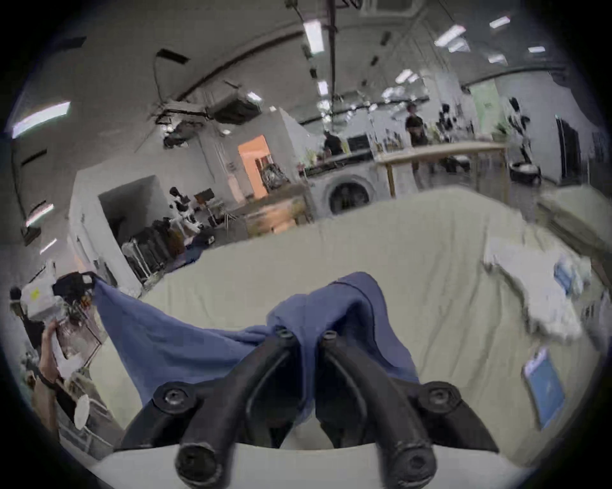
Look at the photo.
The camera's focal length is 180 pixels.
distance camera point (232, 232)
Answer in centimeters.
420.4 cm, roughly.
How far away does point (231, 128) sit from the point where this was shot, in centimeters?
Its depth is about 536.8 cm.
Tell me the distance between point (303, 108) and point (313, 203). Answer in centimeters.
Looks like 690.9 cm.
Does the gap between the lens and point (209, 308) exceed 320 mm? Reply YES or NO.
YES
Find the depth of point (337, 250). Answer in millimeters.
635 mm, roughly.
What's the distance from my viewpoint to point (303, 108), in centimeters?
605.9 cm from the camera.
